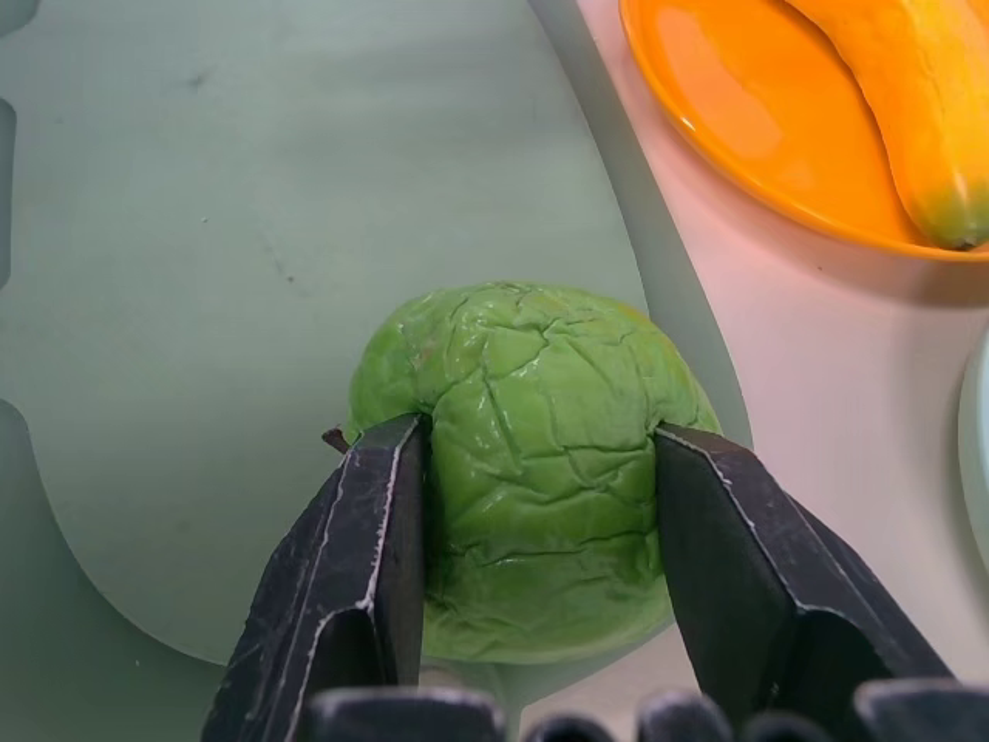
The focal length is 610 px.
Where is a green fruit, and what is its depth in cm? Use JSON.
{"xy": [547, 385], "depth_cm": 8.6}
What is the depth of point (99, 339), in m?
0.156
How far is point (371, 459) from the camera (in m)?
0.075
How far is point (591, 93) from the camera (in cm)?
21.5
